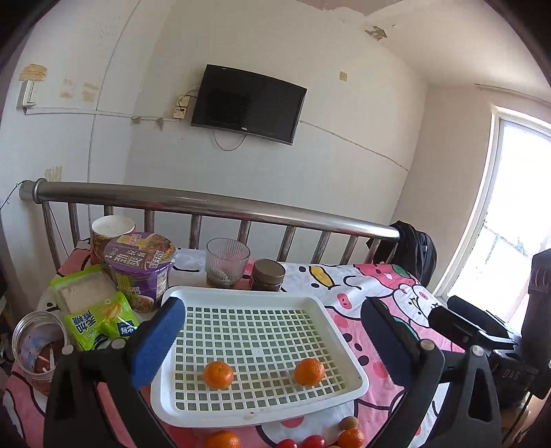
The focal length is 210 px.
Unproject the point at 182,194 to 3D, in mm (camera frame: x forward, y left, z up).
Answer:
(513, 236, 114)

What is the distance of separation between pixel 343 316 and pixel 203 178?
1386 millimetres

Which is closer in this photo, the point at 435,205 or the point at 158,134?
the point at 158,134

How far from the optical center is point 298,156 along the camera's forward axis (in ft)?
5.189

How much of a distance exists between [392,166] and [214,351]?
2231 mm

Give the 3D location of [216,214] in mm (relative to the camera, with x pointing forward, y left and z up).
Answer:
(554, 149, 62)

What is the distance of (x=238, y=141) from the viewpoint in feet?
4.654

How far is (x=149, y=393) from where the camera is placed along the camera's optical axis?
19.0 centimetres

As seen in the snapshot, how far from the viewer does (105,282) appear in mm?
272

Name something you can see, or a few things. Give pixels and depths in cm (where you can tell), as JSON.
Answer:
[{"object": "glass jar", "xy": [37, 344]}, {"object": "steel bed rail", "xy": [214, 203], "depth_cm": 53.9}, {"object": "brown jar", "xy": [269, 275], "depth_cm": 42.3}, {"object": "ribbed glass", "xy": [227, 261]}, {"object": "tray stand noodle cups", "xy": [137, 269], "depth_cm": 27.0}, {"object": "white slotted tray", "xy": [240, 293], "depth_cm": 39.7}]

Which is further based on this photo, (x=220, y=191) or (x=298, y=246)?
(x=298, y=246)

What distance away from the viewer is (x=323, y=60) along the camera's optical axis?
124.3 centimetres

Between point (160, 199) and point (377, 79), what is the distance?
2.079 metres

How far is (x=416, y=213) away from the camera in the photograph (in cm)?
181.8

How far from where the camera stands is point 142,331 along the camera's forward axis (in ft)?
0.235

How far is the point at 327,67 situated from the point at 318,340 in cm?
186.8

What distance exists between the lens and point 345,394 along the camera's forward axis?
0.234m

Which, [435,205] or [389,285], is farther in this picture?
[435,205]
